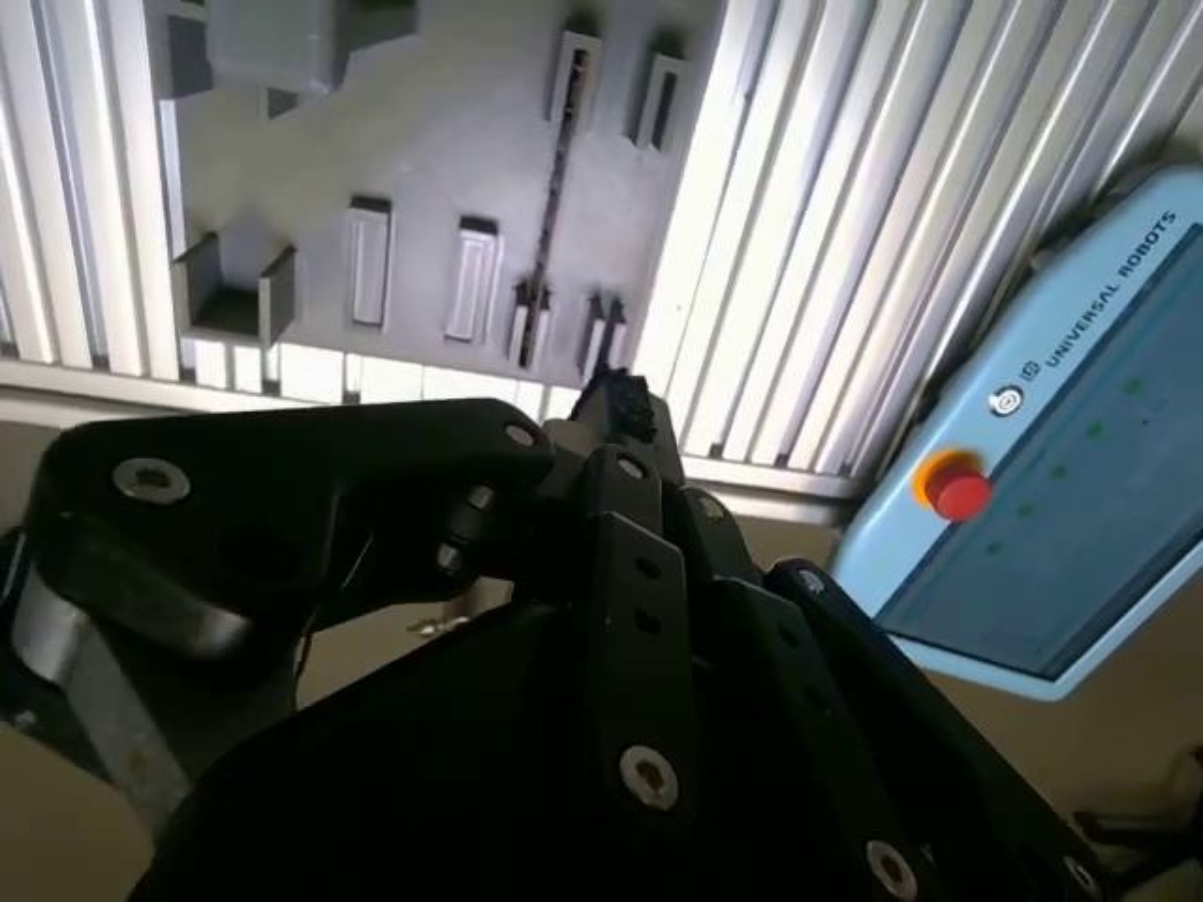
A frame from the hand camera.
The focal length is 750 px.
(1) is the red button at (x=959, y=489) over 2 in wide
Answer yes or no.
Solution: No.
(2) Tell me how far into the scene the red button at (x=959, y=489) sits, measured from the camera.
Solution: ~36.8 cm.
